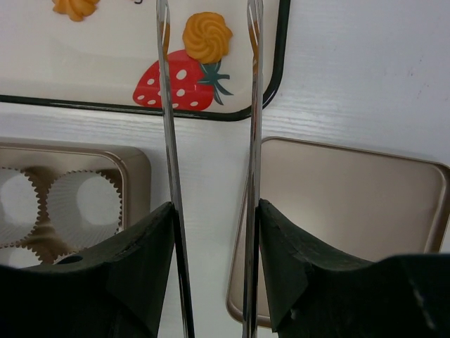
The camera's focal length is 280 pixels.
Q1. Moving sideways, through which edge could the white paper cup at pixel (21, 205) leave the frame after the shorter trip: right or left?
A1. left

Q2. For the white paper cup to come late in a sideways sweep across the picture, which side should the sweep start on, left or right?
A2. right

